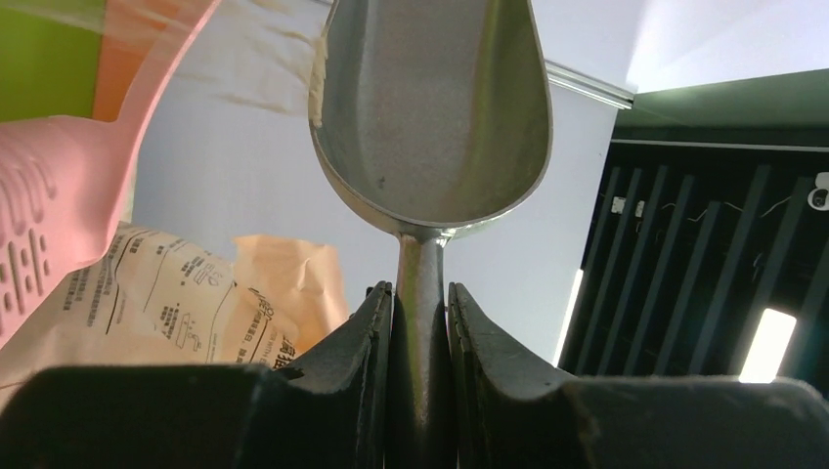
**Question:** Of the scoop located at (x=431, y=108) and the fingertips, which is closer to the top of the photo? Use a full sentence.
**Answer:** The scoop located at (x=431, y=108) is nearer the top of the photo than the fingertips.

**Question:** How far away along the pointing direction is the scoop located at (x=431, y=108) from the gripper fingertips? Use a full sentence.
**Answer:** Measured along the approach axis, the fingertips are short of the scoop located at (x=431, y=108) by 0.064 metres.

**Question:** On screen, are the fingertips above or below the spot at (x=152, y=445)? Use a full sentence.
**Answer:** In the picture, the fingertips are above the spot at (x=152, y=445).

